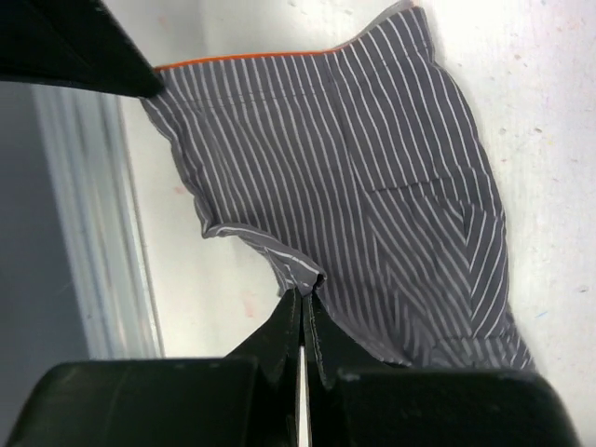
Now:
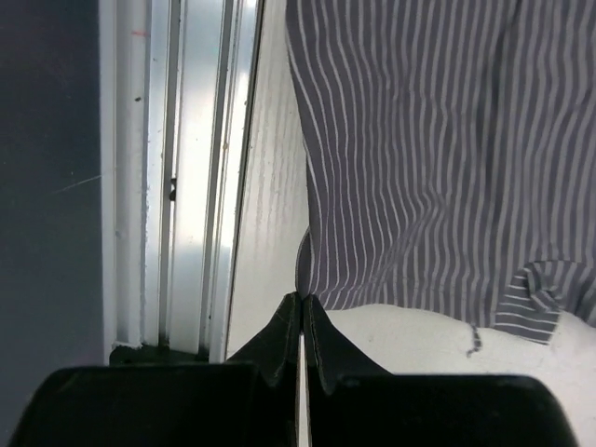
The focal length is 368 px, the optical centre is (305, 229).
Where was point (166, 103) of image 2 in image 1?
[97, 231]
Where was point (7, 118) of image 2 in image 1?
[30, 258]
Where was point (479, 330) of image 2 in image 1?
hidden
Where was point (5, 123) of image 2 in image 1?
[29, 261]
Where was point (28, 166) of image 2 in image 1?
[43, 283]
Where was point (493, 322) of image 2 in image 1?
hidden
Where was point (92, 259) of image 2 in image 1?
[83, 337]
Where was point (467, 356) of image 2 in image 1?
hidden
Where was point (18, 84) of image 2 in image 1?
[31, 238]
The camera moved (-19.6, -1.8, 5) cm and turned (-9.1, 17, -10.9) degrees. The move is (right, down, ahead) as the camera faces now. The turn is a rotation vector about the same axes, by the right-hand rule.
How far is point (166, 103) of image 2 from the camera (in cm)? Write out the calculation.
Match in image 1: (97, 231)
Lens distortion: small
With the camera's turn undone = (97, 231) rotated by (9.1, -17, 10.9) degrees = (-79, 101)
Parallax in x = -79 - 166 = -245 px
Pixels from centre = -79 - 305 = -384 px
Depth = (focal length * move right - pixels from centre * move ahead) / parallax = (368 * (-19.6) - (-384) * 5) / (-245) = (-7212.8 - (-1920)) / (-245) = -5292.8 / (-245) = 21.6 cm
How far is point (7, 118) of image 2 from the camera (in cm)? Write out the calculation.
Match in image 1: (30, 258)
Lens distortion: small
With the camera's turn undone = (30, 258) rotated by (9.1, -17, 10.9) degrees = (-198, 114)
Parallax in x = -198 - 7 = -205 px
Pixels from centre = -198 - 305 = -503 px
Depth = (focal length * move right - pixels from centre * move ahead) / parallax = (368 * (-19.6) - (-503) * 5) / (-205) = (-7212.8 - (-2515)) / (-205) = -4697.8 / (-205) = 22.9 cm
